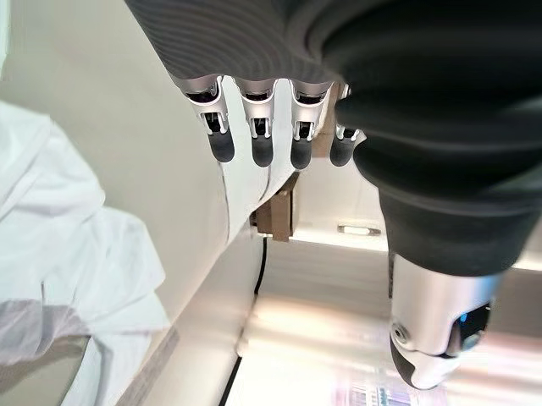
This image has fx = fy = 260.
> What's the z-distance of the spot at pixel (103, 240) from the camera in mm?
The spot at pixel (103, 240) has a depth from the camera of 304 mm.
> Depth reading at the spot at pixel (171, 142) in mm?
In this image, the depth of the spot at pixel (171, 142) is roughly 410 mm.
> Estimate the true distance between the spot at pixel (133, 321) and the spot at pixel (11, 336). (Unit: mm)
A string stretched from the spot at pixel (133, 321) to the spot at pixel (11, 336) would measure 150 mm.
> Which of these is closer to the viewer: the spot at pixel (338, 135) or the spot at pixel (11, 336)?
The nearer to the camera, of the spot at pixel (338, 135) and the spot at pixel (11, 336), is the spot at pixel (338, 135).
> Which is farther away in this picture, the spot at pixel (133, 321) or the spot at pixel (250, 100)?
Of the spot at pixel (133, 321) and the spot at pixel (250, 100), the one sitting further away is the spot at pixel (133, 321).
